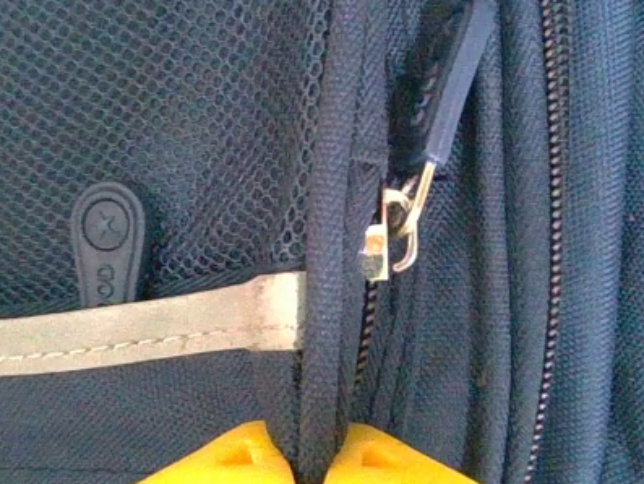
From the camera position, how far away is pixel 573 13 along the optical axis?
11.5 centimetres

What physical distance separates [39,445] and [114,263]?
4.2 cm

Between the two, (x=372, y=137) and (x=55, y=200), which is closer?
(x=372, y=137)

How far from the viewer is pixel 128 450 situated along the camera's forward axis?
4.50 inches

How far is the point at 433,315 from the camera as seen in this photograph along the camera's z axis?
11.4cm

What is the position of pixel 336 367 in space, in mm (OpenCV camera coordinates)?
(2, 16, 83)

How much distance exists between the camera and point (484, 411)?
112mm

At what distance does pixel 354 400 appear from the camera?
0.315 ft

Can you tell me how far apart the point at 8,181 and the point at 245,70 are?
4.8 cm

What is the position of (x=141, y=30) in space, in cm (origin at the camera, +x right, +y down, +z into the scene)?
(-3.0, -3.5, 10.4)

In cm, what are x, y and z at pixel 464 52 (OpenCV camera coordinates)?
(2.2, -2.9, 9.8)

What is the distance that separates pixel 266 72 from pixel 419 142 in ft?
0.082

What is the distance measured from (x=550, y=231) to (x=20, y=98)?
0.312 ft

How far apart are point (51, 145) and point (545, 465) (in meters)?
0.107

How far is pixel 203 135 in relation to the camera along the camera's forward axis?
10.3cm

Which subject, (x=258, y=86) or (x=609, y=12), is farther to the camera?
(x=609, y=12)

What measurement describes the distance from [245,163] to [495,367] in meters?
0.055

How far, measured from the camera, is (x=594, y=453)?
0.122 metres

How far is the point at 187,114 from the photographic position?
0.104 metres

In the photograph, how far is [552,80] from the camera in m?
0.112
